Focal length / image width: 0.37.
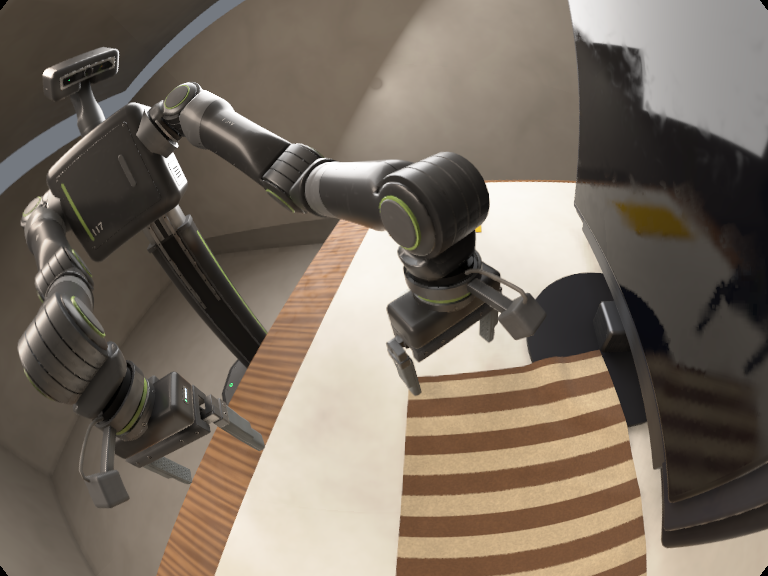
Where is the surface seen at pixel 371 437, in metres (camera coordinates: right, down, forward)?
(-0.016, 0.186, 0.323)

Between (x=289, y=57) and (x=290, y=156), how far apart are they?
5.062ft

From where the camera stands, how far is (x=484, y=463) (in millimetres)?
265

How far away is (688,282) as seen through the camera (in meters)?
0.14

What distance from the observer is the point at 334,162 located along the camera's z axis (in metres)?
0.33

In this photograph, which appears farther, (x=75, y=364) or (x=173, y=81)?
(x=173, y=81)

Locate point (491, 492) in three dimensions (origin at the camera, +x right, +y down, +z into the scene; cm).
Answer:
(11.6, 22.0, 23.7)

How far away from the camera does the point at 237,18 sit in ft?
3.45

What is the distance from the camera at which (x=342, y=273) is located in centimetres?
60.3

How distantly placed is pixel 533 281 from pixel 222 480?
0.59 metres

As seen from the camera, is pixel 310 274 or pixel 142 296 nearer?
pixel 310 274

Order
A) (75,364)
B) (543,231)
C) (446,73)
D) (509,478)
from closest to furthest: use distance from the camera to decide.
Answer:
(75,364) < (509,478) < (543,231) < (446,73)

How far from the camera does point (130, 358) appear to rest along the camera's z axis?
5.803 ft

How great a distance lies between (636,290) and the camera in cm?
23.5

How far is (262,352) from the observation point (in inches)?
19.04

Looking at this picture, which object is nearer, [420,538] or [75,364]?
[75,364]

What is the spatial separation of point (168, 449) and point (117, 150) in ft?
1.85

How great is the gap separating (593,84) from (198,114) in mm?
641

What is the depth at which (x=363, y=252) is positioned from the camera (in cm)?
62.9

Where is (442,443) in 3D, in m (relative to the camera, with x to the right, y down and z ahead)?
(0.069, 0.182, 0.296)

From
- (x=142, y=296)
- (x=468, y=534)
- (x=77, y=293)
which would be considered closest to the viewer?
(x=77, y=293)

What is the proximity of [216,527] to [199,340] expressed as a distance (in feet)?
6.00

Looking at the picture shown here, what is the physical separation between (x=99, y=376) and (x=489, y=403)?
401 millimetres
